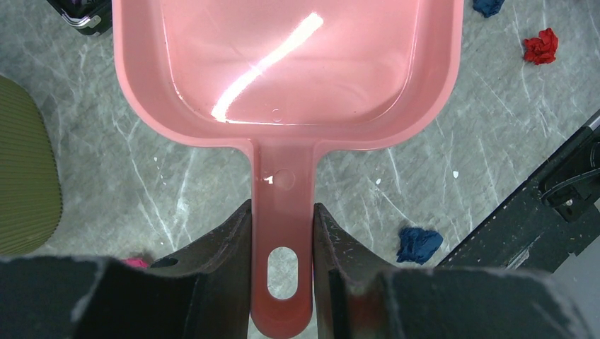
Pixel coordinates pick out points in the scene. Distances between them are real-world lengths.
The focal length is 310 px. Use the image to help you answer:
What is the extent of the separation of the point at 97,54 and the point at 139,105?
0.934 ft

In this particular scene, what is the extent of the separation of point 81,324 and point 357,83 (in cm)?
13.9

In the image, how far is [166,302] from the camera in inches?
1.88

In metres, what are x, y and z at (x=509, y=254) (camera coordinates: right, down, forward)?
(0.280, 0.111, 0.402)

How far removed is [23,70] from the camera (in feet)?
1.064

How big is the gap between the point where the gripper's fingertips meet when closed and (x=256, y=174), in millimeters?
32

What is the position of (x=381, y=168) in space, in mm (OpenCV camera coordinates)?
(103, -4, 381)

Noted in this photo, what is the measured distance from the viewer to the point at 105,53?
336 millimetres

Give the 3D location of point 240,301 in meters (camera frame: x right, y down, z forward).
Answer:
(-0.018, 0.040, 0.093)

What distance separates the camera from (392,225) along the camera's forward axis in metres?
0.381

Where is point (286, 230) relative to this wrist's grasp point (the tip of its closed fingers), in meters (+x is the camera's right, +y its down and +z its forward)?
(0.001, 0.007, -0.024)

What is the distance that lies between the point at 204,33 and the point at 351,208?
0.278m

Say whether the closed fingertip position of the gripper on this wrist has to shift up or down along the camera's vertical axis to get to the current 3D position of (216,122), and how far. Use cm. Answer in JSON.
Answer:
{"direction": "up", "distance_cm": 4.1}

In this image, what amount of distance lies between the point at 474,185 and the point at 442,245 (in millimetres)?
90

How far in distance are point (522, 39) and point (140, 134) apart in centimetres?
50.9

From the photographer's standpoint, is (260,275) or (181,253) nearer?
(181,253)

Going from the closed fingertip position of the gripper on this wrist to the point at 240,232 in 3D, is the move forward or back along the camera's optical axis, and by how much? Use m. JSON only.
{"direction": "back", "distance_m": 0.048}

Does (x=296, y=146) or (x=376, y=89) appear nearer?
(x=296, y=146)

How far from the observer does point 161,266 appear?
0.233 feet

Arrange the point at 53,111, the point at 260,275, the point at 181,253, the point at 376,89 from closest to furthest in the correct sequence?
the point at 181,253, the point at 260,275, the point at 376,89, the point at 53,111

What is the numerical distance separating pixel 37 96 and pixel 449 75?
0.401 m

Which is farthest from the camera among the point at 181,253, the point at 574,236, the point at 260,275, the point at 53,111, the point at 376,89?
the point at 574,236

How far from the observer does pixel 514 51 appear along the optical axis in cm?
41.1

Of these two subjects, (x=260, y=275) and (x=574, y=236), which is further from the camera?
(x=574, y=236)

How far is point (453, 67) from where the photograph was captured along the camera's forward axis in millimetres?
120

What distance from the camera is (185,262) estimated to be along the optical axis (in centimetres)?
7.4

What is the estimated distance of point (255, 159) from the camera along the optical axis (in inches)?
4.88
